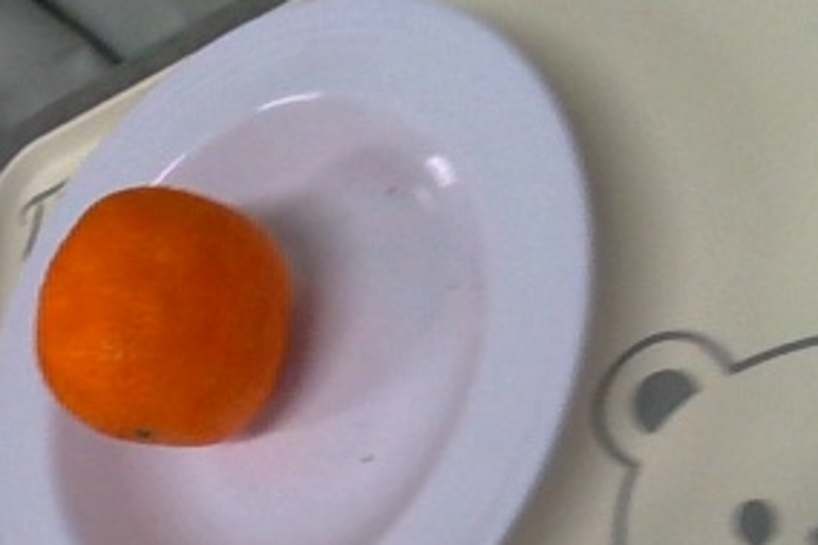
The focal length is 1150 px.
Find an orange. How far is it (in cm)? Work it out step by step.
Pixel: (168, 292)
Edges: (151, 442), (176, 187)
Apparent size = sqrt((176 - 151)^2 + (442 - 187)^2) = 256 px
Physical size: about 7.3 cm
Distance = focal length * physical size / apparent size = 1150 * 7.3 / 256 = 32.8 cm
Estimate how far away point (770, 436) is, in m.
0.260
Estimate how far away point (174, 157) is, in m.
0.394
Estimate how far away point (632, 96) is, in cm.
31.3
